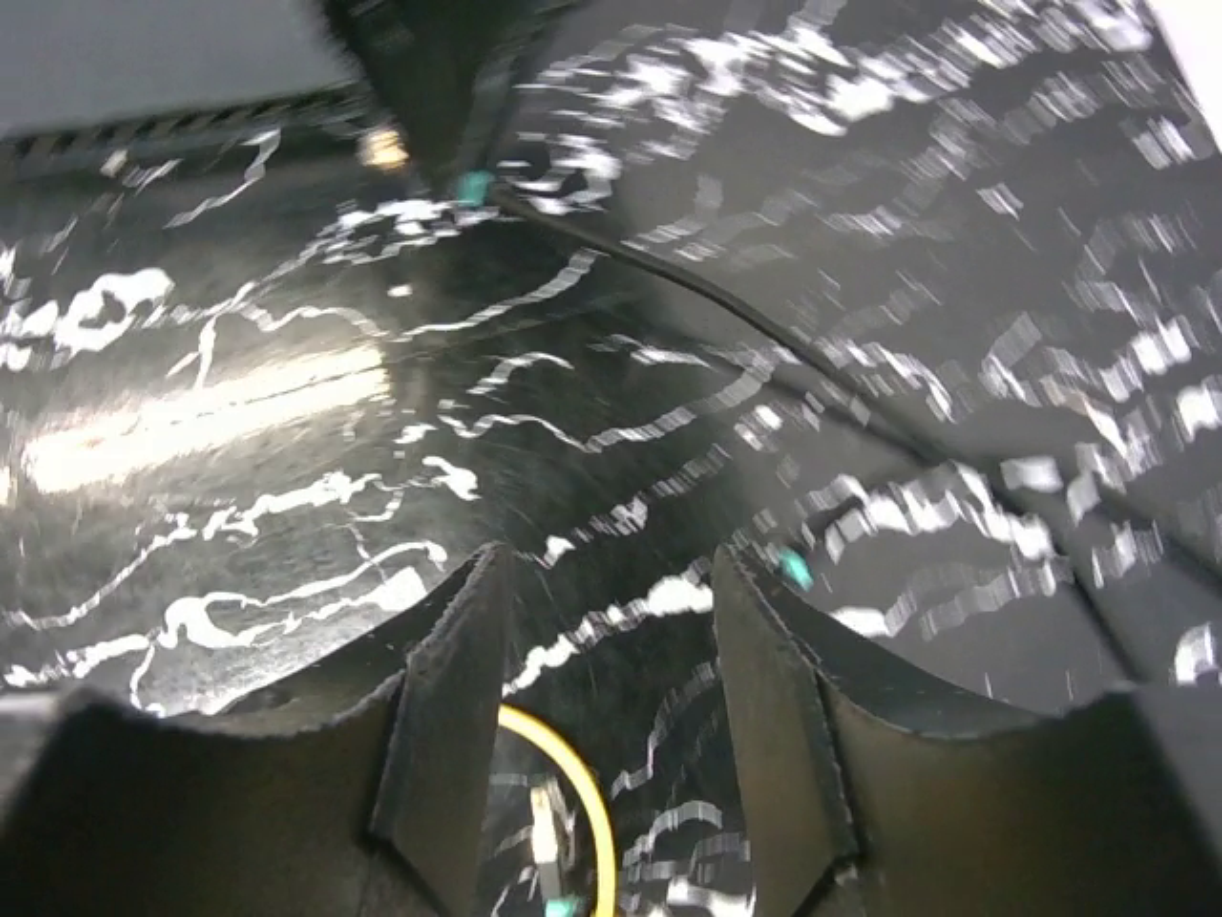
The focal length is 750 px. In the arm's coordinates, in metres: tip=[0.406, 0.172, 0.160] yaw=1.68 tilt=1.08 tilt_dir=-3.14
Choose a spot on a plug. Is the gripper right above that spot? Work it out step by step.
Plug: at (550, 841)
Where the gripper would land: (545, 591)
Error right in the image ≈ 0.002 m
Error up in the image ≈ -0.092 m
Image right, in the arm's axes = (cos(yaw), sin(yaw)) = (cos(1.68), sin(1.68)) = (-0.109, 0.994)
Image up, in the arm's axes = (-sin(yaw), cos(yaw)) = (-0.994, -0.109)
Move = error right × image right + error up × image up = 0.002 × (-0.109, 0.994) + (-0.092) × (-0.994, -0.109) = (0.091, 0.012) m
Target = tip + move = (0.406, 0.172) + (0.091, 0.012) = (0.497, 0.184) m
Distance to move = √(0.091² + 0.012²) = 0.092 m
Lined up (within 0.02 m)? 0.092 ≥ 0.02, so no
